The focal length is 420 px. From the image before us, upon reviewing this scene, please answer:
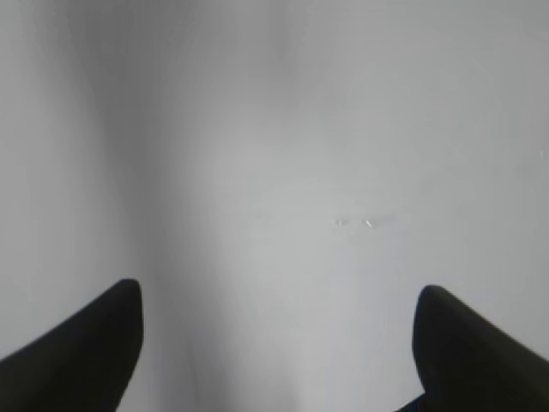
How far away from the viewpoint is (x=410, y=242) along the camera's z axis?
28.8cm

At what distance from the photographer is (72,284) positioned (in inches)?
11.09

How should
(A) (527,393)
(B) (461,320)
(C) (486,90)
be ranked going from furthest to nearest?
(C) (486,90), (B) (461,320), (A) (527,393)

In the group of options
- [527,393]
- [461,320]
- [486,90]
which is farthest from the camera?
[486,90]

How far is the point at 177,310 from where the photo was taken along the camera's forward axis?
29.0cm

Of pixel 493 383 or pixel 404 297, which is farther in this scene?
pixel 404 297

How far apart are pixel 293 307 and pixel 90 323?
21.5 centimetres

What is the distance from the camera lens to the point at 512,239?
0.29 metres

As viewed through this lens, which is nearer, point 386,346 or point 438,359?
point 438,359

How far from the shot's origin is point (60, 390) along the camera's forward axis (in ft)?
0.25

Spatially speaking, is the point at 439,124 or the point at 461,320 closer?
the point at 461,320

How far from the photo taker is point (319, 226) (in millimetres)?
282

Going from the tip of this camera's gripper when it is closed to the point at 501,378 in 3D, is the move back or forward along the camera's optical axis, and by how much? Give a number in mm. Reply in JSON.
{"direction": "back", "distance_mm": 41}

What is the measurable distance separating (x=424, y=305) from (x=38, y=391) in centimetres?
9.0

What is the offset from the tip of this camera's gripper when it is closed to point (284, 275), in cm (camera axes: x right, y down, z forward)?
(0.5, 2.5, 16.8)

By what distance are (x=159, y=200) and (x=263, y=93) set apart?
0.10 meters

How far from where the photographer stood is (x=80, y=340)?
0.09m

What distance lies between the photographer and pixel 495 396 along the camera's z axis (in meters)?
0.08

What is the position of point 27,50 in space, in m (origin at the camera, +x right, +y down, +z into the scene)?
(-0.146, -0.084, 0.251)

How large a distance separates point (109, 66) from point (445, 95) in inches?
8.22

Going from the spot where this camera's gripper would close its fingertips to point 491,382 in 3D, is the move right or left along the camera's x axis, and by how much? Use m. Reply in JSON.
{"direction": "right", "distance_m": 0.040}

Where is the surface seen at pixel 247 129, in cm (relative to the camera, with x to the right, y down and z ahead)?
(-1.7, -4.0, 26.7)

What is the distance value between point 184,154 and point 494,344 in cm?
21.5

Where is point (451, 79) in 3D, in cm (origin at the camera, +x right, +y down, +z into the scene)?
(11.2, -7.1, 26.8)

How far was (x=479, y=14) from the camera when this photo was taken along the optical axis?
262 mm

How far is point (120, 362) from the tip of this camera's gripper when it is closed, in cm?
4.4

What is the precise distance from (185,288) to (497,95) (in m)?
0.24
